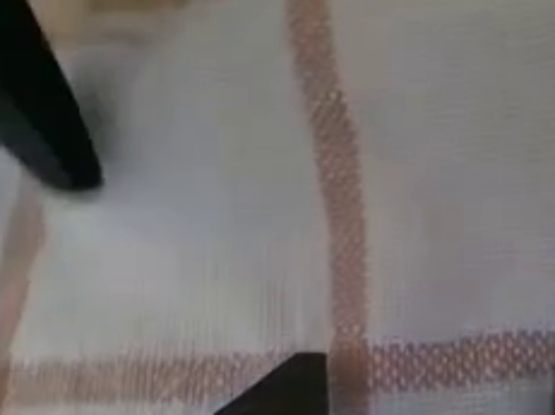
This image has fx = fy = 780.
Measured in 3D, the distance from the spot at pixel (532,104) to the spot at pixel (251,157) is 0.04 metres.
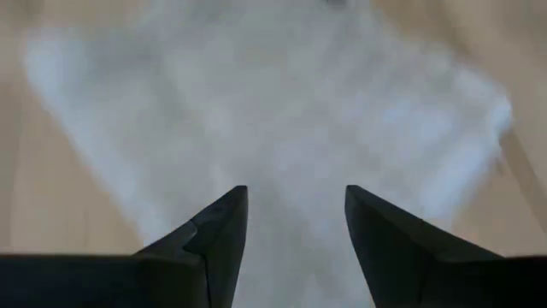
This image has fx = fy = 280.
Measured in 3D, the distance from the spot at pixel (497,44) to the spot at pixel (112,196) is 0.28 metres.
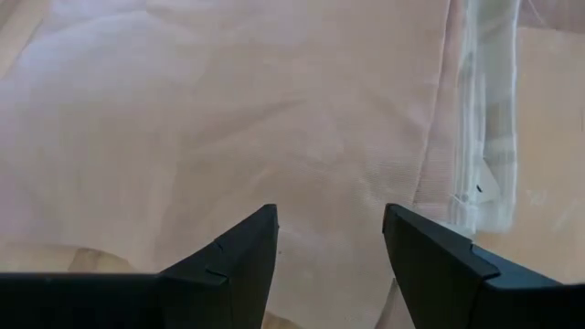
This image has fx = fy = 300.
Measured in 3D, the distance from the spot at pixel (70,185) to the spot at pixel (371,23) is 0.21 metres.
